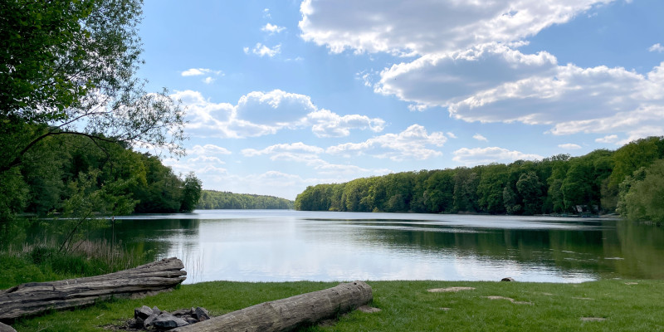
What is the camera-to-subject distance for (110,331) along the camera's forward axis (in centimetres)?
848

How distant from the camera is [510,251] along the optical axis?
102 feet

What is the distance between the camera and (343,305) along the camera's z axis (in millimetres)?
9594

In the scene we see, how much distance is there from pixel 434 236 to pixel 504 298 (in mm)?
32478

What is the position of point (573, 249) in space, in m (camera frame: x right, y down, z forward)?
(18.35, 6.35, 31.78)

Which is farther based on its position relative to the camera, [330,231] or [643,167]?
[643,167]

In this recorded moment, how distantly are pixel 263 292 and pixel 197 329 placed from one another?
21.5 ft

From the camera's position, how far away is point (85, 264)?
49.7ft

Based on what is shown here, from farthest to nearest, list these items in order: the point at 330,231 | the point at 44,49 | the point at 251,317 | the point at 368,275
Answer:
1. the point at 330,231
2. the point at 368,275
3. the point at 44,49
4. the point at 251,317

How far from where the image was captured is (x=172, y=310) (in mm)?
10172

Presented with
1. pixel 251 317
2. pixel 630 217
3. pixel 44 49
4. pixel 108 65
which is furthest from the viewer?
pixel 630 217

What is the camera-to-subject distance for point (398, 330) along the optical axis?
329 inches

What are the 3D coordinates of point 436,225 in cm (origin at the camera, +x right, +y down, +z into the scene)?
(1620, 916, 6444)

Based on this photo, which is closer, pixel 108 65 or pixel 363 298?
pixel 363 298

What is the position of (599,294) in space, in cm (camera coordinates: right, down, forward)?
(811, 389, 1266)

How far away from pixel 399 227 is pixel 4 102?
5330 centimetres

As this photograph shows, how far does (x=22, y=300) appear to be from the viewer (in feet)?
29.9

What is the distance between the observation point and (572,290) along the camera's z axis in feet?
43.9

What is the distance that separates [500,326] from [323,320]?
370cm

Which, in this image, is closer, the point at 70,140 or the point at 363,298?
the point at 363,298

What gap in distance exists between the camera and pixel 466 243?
36125 millimetres

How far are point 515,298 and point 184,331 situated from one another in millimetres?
9114

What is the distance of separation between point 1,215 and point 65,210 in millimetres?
3294
